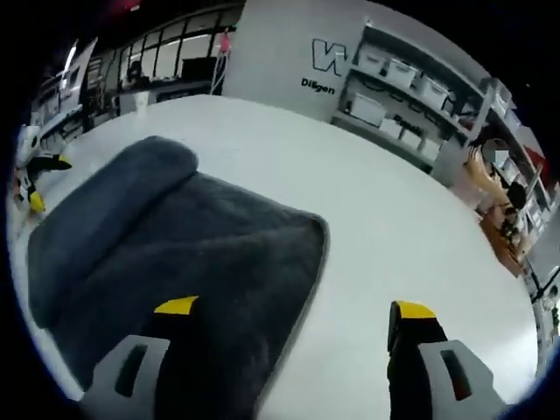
Depth-wise, the point at 389,127 or the point at 238,313: which comes first? Use a full sentence. Answer: Between the point at 238,313 and the point at 389,127, the nearer to the camera turns out to be the point at 238,313.
Let me know the depth of the point at 269,88. Use a full sentence. Answer: The point at 269,88 appears at a camera distance of 2.11 metres.
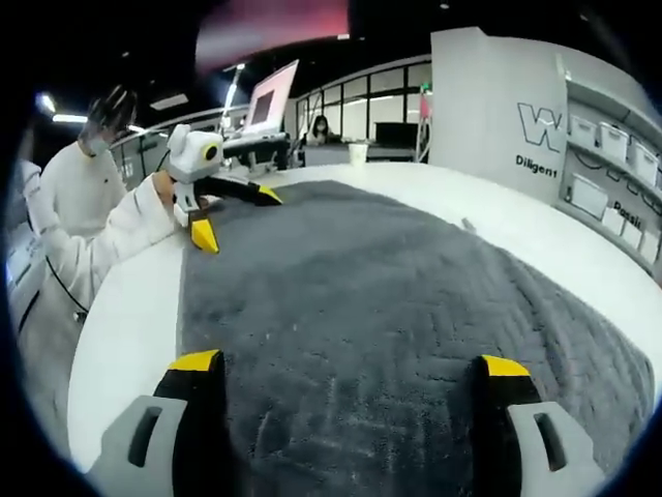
Depth-wise, the point at 445,350 or the point at 412,212: which comes first? Use a full sentence. Answer: Between the point at 412,212 and the point at 445,350, the nearer to the camera turns out to be the point at 445,350.
Let me know the depth of the point at 211,183. Use a full sentence. Answer: The point at 211,183 appears at a camera distance of 0.28 metres.
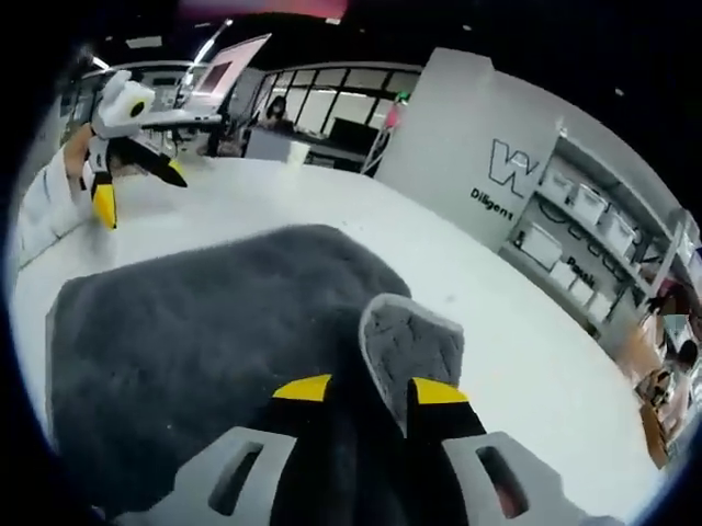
Depth-wise, the point at 368,221 or the point at 312,230: which comes first? Use a full sentence. Answer: Between the point at 312,230 and the point at 368,221, the nearer to the camera turns out to be the point at 312,230.
Let me know the depth of the point at 440,304. Use a full sentence. Answer: The point at 440,304 appears at a camera distance of 0.31 metres.
